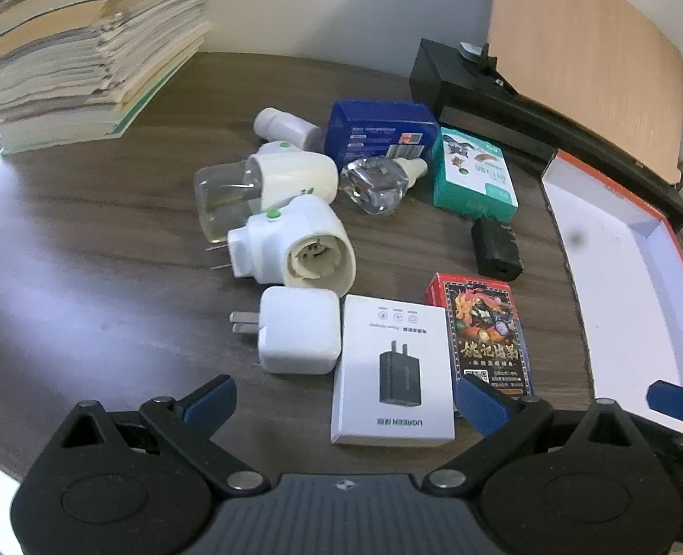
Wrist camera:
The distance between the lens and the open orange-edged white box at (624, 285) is 0.28m.
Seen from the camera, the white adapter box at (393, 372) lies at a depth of 0.16m.
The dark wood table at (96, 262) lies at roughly 0.20m from the camera.
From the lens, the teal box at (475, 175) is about 0.27m away.
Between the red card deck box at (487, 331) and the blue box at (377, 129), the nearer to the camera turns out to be the red card deck box.
